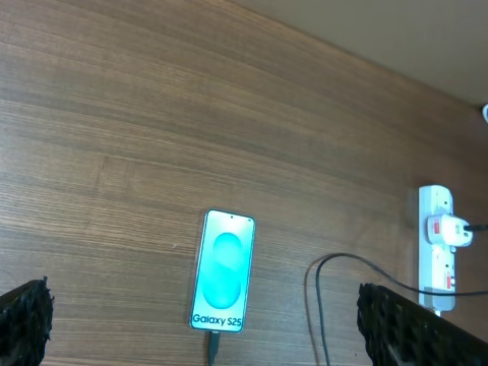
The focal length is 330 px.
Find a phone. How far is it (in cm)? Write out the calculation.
Location: (218, 310)
Endpoints: (215, 330), (231, 212)
Apparent span = sqrt((231 - 215)**2 + (330 - 212)**2) = 119 px
Actual span ~ 14.6 cm
Depth = focal length * actual span / apparent span = 330 * 14.6 / 119 = 40.5 cm
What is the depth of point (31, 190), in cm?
36.1
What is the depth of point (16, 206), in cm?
35.3
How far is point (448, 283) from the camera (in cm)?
53.8
